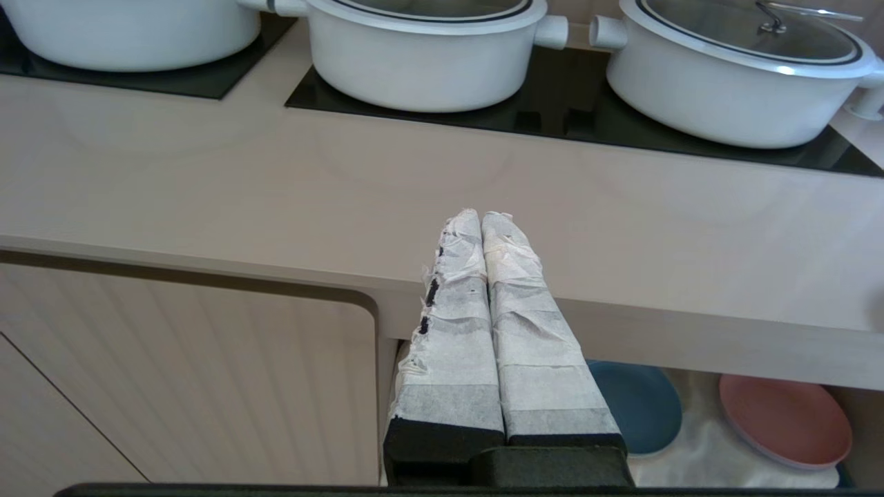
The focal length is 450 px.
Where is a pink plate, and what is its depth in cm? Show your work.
Location: (784, 420)
Endpoints: (725, 417), (851, 431)
Size in pixels = √((851 − 725)² + (431 − 417)²) = 127 px
Actual size ≈ 19.7 cm
Depth = focal length × actual size ÷ size in pixels = 450 × 19.7 ÷ 127 = 69.8 cm
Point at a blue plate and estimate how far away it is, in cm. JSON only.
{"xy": [639, 407], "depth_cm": 77.5}
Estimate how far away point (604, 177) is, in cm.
52.2
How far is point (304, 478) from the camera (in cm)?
67.3
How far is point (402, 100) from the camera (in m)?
0.560
